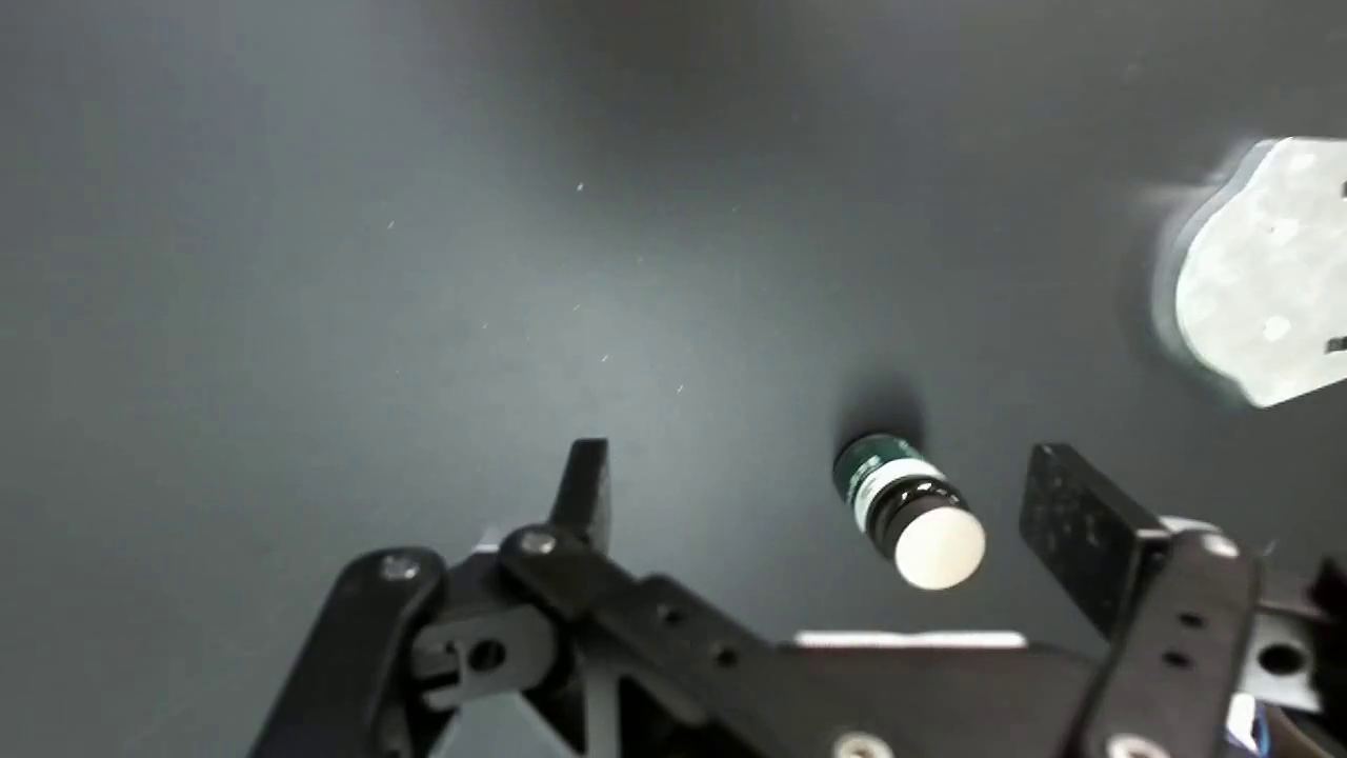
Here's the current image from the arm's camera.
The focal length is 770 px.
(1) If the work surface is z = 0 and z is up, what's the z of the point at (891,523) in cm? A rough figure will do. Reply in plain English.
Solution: Its height is 11 centimeters.
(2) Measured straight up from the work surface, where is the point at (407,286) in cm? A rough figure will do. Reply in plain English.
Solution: Its height is 0 centimeters.
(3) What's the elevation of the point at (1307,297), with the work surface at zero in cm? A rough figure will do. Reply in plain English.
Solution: It's 3 centimeters up.
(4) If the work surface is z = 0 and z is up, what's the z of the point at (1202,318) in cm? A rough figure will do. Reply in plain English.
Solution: Its height is 3 centimeters.
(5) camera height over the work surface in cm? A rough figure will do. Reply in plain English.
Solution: The camera is at 51 centimeters.
